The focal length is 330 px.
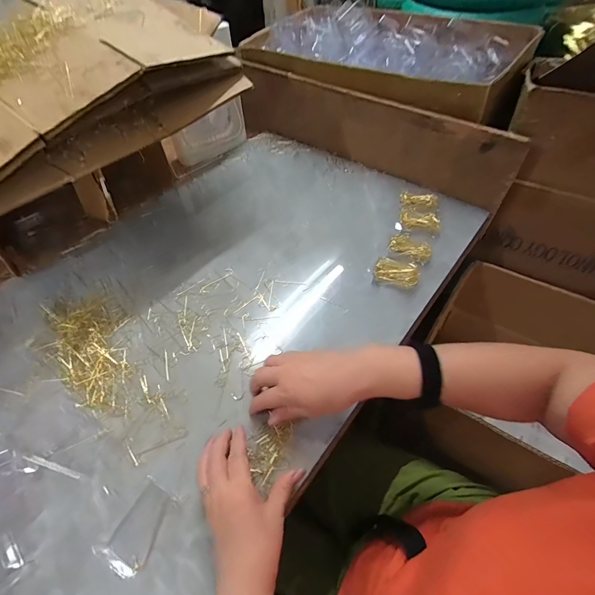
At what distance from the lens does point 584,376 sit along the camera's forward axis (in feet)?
1.04

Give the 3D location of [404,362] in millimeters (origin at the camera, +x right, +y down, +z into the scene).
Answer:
(112, 68, 348)

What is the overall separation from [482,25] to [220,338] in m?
0.94

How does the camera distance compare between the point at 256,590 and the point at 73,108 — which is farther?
the point at 73,108

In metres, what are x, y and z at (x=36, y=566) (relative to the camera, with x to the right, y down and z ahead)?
(-0.266, 0.274, 0.339)

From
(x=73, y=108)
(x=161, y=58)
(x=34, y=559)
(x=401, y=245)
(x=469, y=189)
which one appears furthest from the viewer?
(x=469, y=189)

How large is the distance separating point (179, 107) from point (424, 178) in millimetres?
525

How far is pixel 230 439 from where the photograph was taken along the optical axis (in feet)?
1.23

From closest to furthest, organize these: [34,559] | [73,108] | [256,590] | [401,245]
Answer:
[256,590] → [34,559] → [73,108] → [401,245]

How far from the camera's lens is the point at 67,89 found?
1.432 feet

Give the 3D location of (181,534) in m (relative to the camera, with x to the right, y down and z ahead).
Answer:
(-0.122, 0.249, 0.350)

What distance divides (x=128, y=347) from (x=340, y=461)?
0.40 m

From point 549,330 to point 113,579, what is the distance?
813 millimetres

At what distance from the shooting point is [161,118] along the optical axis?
0.52 m

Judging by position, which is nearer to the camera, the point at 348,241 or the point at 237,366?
the point at 237,366

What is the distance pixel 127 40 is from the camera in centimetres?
49.3

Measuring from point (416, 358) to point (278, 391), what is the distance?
0.508 feet

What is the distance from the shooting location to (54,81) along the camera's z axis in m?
0.45

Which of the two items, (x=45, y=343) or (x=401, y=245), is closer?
(x=45, y=343)

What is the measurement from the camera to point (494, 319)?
29.03 inches

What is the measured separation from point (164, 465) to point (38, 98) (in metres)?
0.50

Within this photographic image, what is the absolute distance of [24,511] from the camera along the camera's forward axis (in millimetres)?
360

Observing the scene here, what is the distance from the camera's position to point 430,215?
25.14 inches
